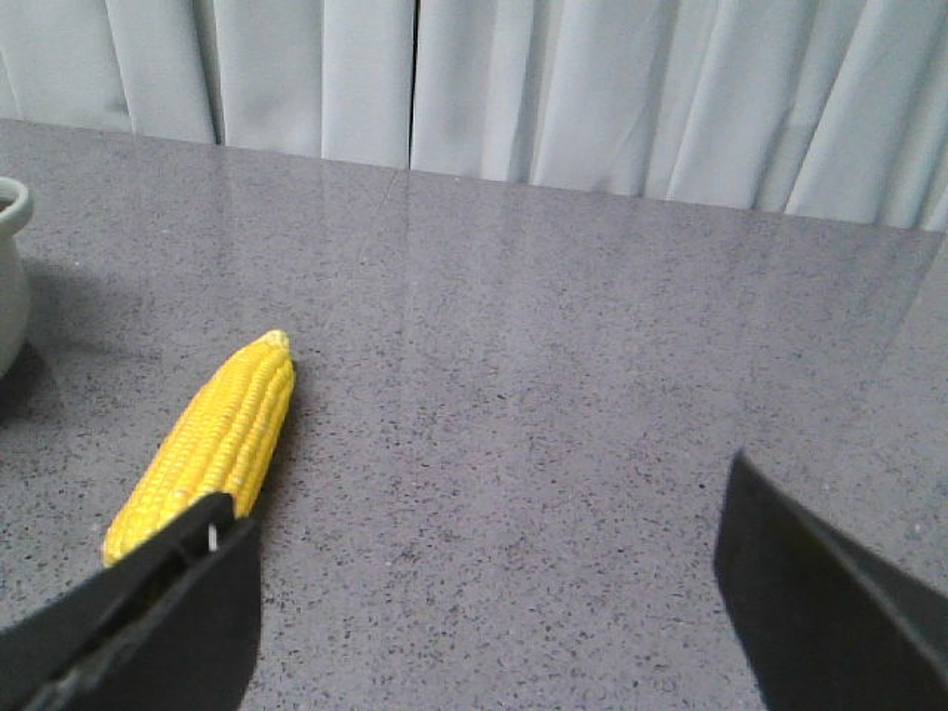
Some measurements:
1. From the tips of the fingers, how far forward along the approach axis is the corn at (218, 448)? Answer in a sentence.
The forward offset of the corn at (218, 448) from the gripper's fingertips along the gripper's pointing direction is 19 cm.
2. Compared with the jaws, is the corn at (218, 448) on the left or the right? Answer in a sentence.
To grasp the corn at (218, 448), the jaws have to slide left.
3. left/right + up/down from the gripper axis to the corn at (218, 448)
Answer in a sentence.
To line the gripper up with the corn at (218, 448) in its own frame, it should move 12 cm to the left and 9 cm down.
